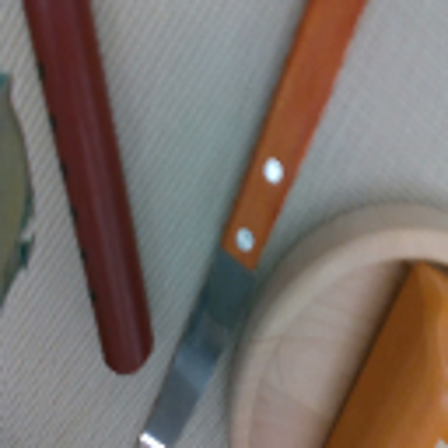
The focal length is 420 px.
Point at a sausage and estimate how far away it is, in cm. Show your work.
Pixel: (92, 176)
Edges: (68, 189), (119, 179)
Apparent size = sqrt((119 - 68)^2 + (189 - 179)^2) = 52 px
True size ≈ 1.6 cm
Depth = focal length * true size / apparent size = 420 * 1.6 / 52 = 12.9 cm
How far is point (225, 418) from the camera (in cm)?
18.1
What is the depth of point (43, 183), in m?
0.147
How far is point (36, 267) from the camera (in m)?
0.155
